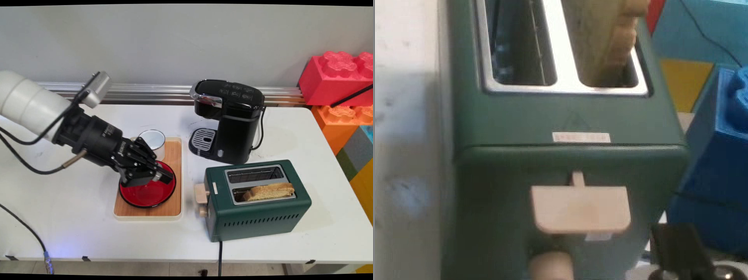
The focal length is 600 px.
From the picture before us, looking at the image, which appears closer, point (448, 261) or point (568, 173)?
point (568, 173)

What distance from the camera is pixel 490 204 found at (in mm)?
317

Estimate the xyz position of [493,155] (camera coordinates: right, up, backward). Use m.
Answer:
(-0.033, -0.008, -0.292)

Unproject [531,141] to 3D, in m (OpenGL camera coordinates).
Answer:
(-0.015, -0.001, -0.298)

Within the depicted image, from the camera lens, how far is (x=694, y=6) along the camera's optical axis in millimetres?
1170

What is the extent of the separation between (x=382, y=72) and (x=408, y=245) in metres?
0.172

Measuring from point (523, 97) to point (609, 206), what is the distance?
74 mm

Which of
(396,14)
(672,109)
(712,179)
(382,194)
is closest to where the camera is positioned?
(672,109)

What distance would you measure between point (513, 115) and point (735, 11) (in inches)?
38.39

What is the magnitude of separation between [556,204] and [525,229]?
0.058m

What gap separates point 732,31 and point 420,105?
2.844ft

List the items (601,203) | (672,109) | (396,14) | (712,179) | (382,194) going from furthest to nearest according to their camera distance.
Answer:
(712,179) → (396,14) → (382,194) → (672,109) → (601,203)

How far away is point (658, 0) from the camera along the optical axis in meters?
1.156

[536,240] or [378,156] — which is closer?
[536,240]

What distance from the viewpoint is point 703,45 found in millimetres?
1238

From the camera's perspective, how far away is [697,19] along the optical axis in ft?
3.903

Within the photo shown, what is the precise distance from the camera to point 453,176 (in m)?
0.301

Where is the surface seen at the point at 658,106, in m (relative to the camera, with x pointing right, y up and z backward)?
(0.053, 0.018, -0.331)

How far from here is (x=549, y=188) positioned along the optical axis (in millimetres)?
299

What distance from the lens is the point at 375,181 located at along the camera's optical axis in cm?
44.9

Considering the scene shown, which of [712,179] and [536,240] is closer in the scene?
[536,240]

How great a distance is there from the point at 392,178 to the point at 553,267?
0.530 ft

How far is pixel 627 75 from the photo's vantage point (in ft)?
1.169
